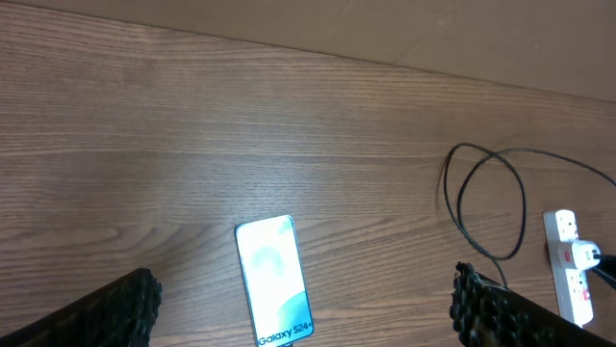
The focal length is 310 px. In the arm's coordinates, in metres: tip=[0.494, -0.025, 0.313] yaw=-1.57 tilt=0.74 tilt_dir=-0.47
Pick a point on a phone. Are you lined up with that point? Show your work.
Phone: pixel (279, 304)
Where the gripper would land if lowered straight down: (209, 245)
Offset right in the picture ≈ 0.090 m
Offset up in the picture ≈ -0.073 m
Picture right, in the arm's axes = (cos(yaw), sin(yaw)) = (cos(-1.57), sin(-1.57)) = (0.001, -1.000)
Picture up, in the arm's axes = (-sin(yaw), cos(yaw)) = (1.000, 0.001)
Move = offset right × picture right + offset up × picture up = 0.090 × (0.001, -1.000) + (-0.073) × (1.000, 0.001) = (-0.073, -0.090) m
Goal = tip + move = (0.494, -0.025) + (-0.073, -0.090) = (0.421, -0.115) m
Length of the move = √((-0.073)² + (-0.090)²) = 0.116 m
Lined up (within 0.02 m)? 0.116 ≥ 0.02, so no
